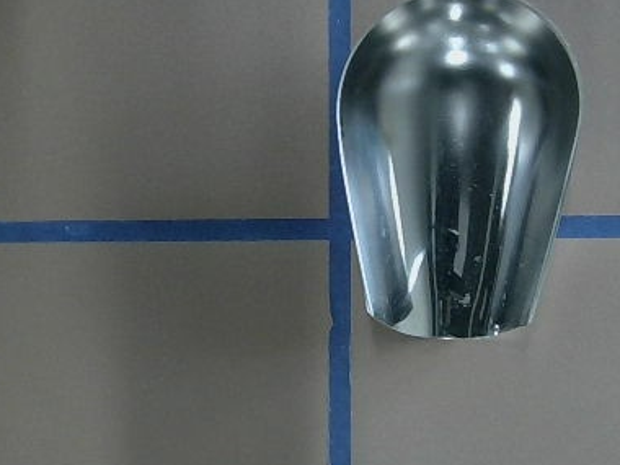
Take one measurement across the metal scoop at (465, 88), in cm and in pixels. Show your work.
True span ≈ 9.5 cm
Endpoints: (340, 88), (578, 88)
Span in the image = 578 - 340 = 238 px
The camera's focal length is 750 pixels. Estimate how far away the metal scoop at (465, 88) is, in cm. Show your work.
Distance from the camera = focal length * true span / span in the image = 750 * 9.5 / 238 = 29.9 cm
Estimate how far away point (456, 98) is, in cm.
30.6
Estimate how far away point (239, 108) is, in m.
0.35
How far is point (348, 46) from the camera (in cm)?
34.4
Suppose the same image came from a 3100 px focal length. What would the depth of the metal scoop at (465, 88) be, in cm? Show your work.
Distance from the camera = focal length * true span / span in the image = 3100 * 9.5 / 238 = 123.7 cm
